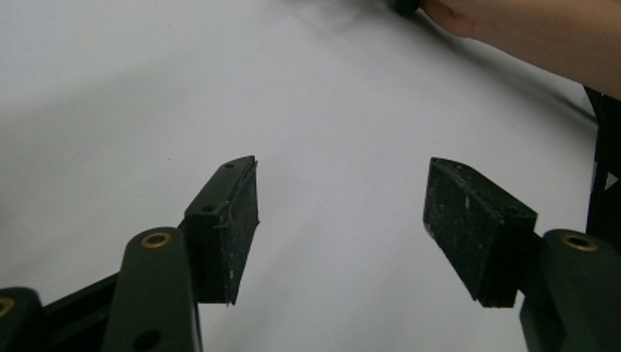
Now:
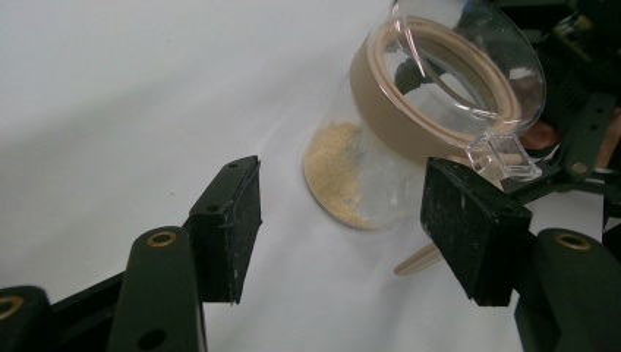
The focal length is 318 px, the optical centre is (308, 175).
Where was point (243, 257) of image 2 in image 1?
on the gripper
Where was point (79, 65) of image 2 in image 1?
[76, 47]
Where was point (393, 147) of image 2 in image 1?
moved
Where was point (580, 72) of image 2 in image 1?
moved
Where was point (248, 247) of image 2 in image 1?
on the gripper
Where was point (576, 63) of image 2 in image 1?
moved
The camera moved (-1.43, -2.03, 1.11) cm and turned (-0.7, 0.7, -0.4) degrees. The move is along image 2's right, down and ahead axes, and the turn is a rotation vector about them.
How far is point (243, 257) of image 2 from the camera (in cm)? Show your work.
In image 1: it moves with the camera, so can't triangulate
Depth ≈ 8.7 cm
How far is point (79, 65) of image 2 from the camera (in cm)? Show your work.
In image 1: (76, 47)
Lens distortion: small
Without the rotation = (76, 47) rotated by (0.7, -0.7, 0.4) degrees = (70, 40)
Shift in y = 40 - 65 = -25 px
Pixels from centre = 40 - 175 = -135 px
Depth = (focal length * move down - pixels from centre * move ahead) / shift = (318 * (-2.03) - (-135) * 1.11) / (-25) = (-645.54 - (-149.85)) / (-25) = -495.69 / (-25) = 19.8 cm
